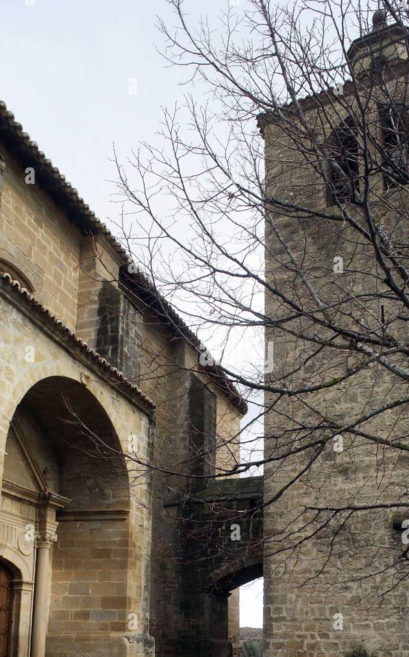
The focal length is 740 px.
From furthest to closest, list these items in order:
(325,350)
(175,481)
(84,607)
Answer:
(175,481)
(325,350)
(84,607)

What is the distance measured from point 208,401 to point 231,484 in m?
2.14

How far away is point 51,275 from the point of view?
475 inches

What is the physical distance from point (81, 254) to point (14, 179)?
85.4 inches

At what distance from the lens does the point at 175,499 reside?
15.6 metres

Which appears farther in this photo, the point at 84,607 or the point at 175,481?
the point at 175,481

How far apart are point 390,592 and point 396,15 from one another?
8430 mm

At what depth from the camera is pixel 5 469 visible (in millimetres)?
9607

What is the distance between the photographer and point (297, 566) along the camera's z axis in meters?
11.4

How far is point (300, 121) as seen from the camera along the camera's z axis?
5543 mm

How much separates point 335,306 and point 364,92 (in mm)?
1508

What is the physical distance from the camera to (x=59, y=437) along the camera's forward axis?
1047 cm

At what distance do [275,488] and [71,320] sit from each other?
4402mm

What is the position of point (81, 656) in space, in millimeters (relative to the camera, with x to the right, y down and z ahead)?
(-1671, 4451, 9880)

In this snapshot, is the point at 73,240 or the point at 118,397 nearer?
the point at 118,397

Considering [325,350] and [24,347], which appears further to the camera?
[325,350]

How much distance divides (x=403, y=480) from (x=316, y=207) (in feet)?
16.5

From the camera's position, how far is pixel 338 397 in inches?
476

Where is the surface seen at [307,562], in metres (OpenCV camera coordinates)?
(1.62, 3.66, 11.35)

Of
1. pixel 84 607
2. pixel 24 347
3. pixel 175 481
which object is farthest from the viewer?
pixel 175 481

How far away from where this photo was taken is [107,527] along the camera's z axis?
1048 cm

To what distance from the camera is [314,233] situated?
510 inches

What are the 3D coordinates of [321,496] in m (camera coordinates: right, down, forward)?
(1.86, 2.65, 11.58)
